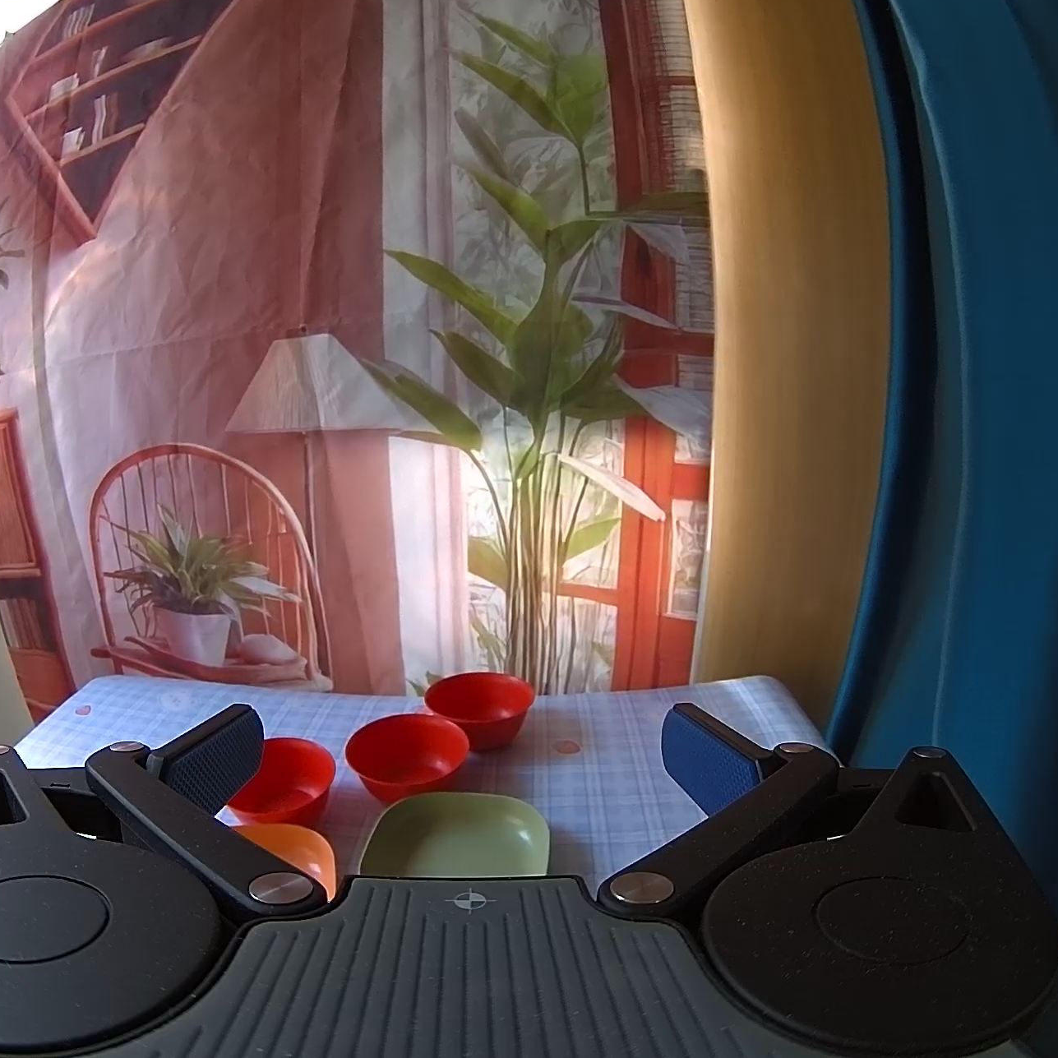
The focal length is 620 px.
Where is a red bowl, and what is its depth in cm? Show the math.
Pixel: (402, 755)
Endpoints: (352, 769), (467, 738)
Size in pixels = √((467 − 352)² + (769 − 738)²) = 119 px
True size ≈ 11.6 cm
Depth = focal length × true size ÷ size in pixels = 620 × 11.6 ÷ 119 = 60.4 cm
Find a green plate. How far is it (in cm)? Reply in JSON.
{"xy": [443, 833], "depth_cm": 51.3}
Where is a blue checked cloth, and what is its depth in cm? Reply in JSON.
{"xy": [584, 755], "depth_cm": 62.7}
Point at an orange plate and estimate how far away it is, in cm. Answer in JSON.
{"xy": [302, 847], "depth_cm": 47.2}
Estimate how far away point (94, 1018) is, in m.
0.033
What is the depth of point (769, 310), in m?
0.683
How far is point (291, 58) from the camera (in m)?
0.590
